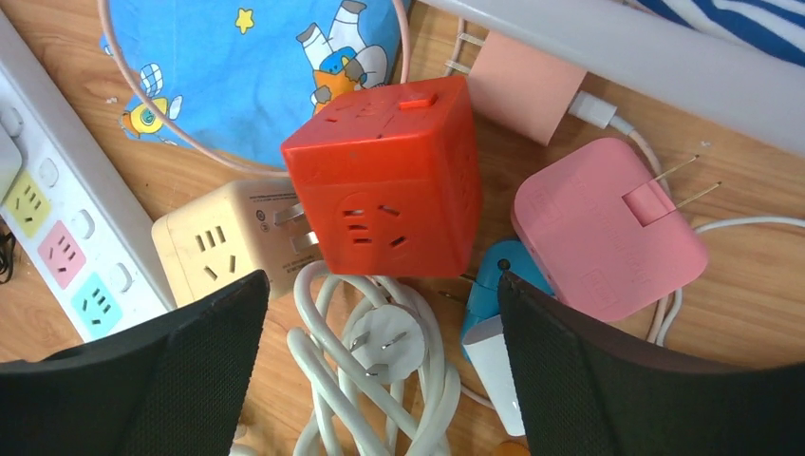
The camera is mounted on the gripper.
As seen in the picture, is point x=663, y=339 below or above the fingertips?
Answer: below
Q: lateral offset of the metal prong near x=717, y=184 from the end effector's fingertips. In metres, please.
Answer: right 0.127 metres
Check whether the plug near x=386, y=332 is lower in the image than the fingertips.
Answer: yes
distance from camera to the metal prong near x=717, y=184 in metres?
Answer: 0.154 metres
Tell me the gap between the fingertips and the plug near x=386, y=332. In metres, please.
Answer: 0.039 metres
